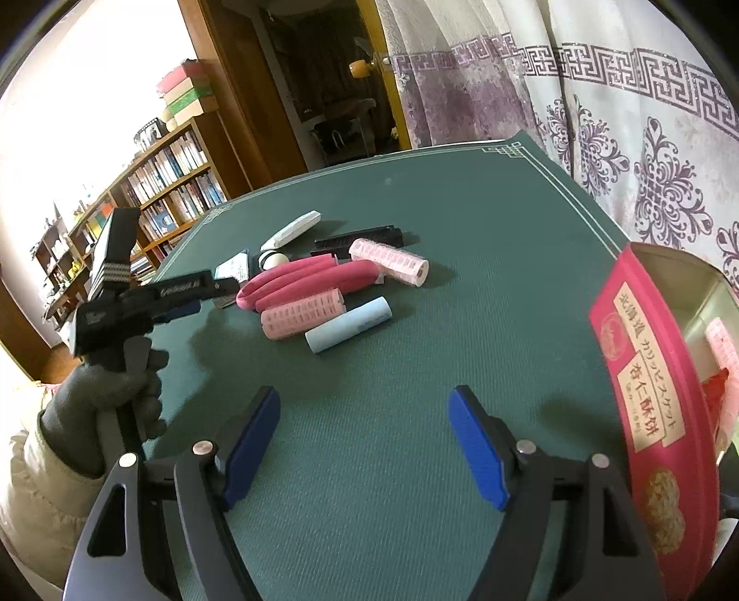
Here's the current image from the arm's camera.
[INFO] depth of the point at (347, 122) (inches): 102.9
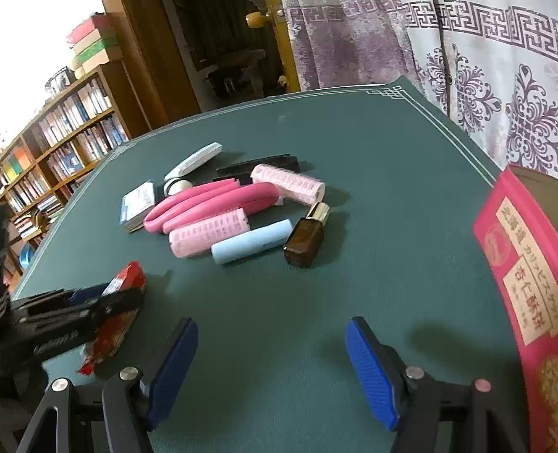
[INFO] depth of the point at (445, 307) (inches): 5.7
